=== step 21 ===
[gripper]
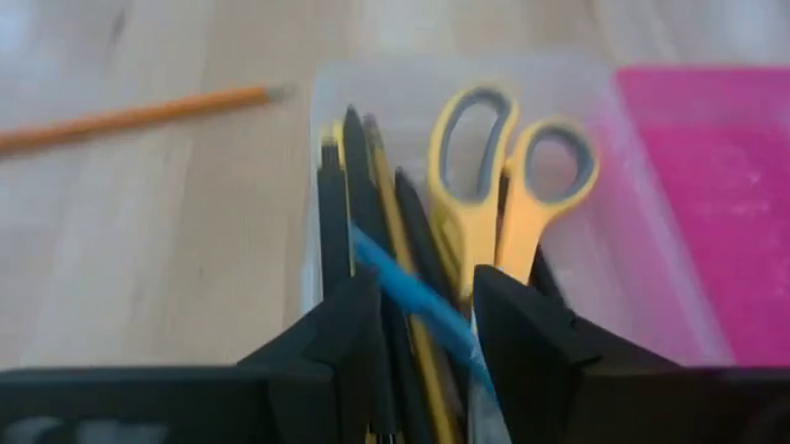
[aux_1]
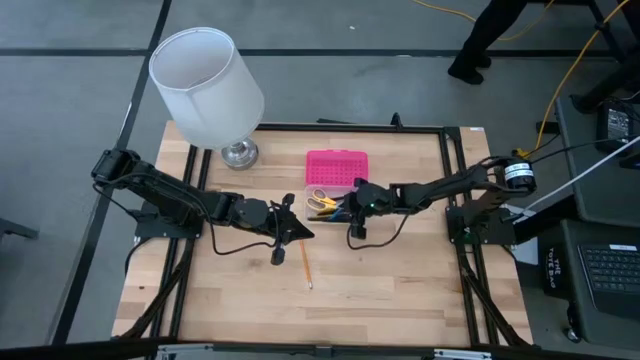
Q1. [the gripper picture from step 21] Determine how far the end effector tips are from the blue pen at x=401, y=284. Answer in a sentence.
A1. The blue pen at x=401, y=284 is 1.5 in away.

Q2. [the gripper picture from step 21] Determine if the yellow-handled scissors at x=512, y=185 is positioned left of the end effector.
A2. no

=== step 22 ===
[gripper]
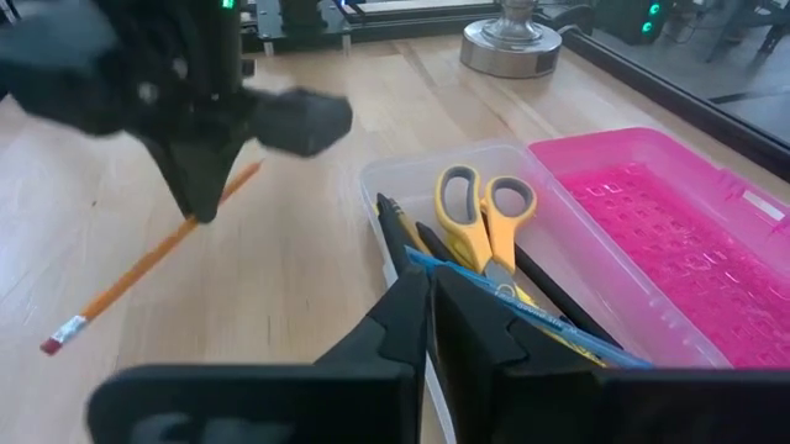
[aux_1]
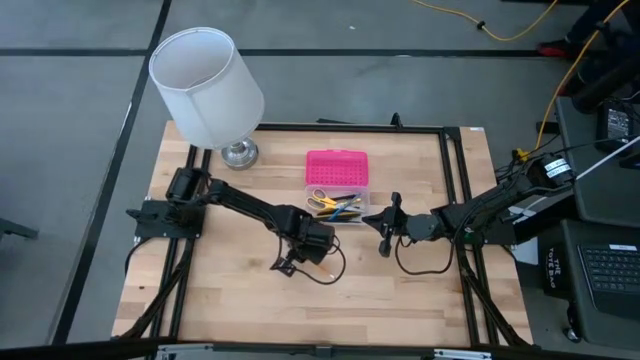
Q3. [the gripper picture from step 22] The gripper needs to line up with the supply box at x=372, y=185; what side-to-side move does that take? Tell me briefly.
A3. Maybe 1.1 in to the left.

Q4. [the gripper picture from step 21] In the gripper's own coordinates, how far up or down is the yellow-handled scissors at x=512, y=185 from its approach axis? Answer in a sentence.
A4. Offset is 0.4 in up.

